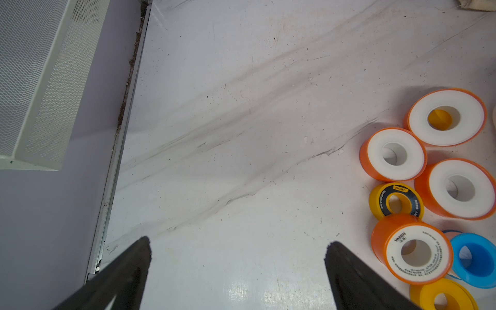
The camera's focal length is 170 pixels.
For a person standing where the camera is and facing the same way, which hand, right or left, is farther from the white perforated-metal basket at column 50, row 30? Right.
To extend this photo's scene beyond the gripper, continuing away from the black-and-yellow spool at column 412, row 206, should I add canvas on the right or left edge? Left.
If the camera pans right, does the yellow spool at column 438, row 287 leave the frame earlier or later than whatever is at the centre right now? Later.
